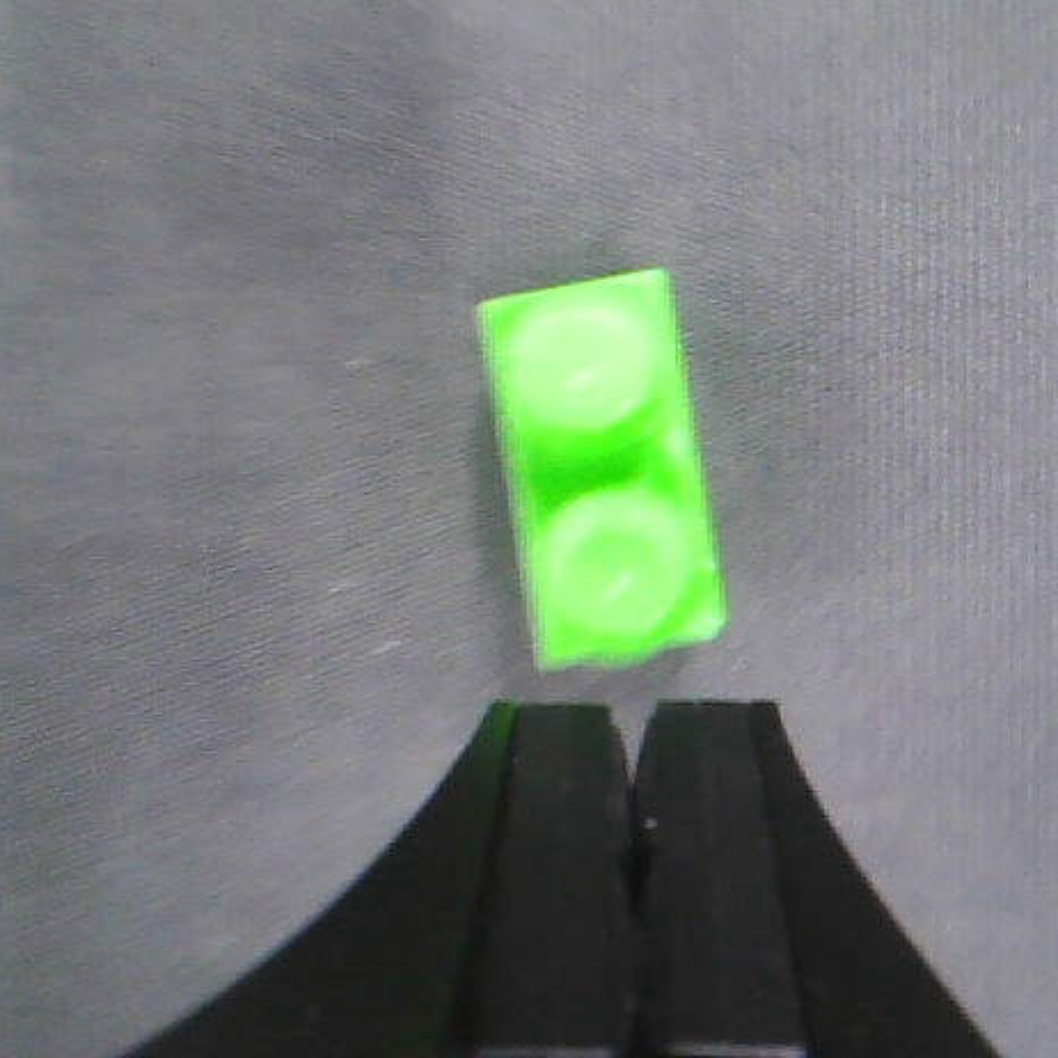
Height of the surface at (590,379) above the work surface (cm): 4.8
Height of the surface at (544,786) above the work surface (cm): 13.4
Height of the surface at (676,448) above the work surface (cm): 3.9
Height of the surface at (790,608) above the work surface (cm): 0.0
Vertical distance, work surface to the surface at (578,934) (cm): 15.2
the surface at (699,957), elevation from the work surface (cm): 15.7
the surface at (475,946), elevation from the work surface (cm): 15.5
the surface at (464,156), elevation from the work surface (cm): 0.0
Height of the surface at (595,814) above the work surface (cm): 13.8
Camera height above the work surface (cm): 22.9
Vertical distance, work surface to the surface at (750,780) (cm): 13.5
